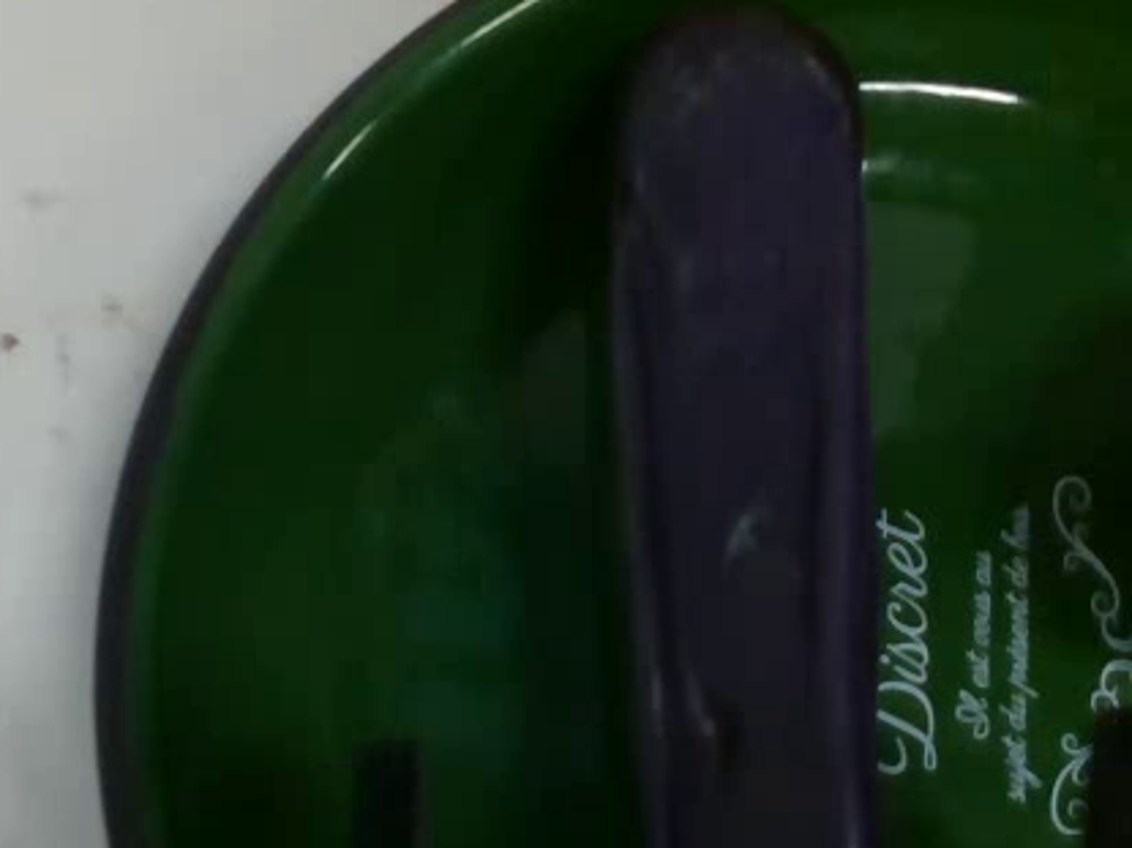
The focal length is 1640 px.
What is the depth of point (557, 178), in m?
0.23
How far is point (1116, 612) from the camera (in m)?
0.25
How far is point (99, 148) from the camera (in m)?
0.25
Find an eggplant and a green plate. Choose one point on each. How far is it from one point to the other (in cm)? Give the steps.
Eggplant: at (740, 205), depth ≈ 21.2 cm
Green plate: at (364, 527), depth ≈ 23.3 cm
Offset in the image plane ≈ 6.4 cm
Depth offset = 23.3 − 21.2 = 2.1 cm
Straight-line distance = √(offset in the image plane² + depth offset²) = √(6.4² + 2.1²) = 6.7 cm
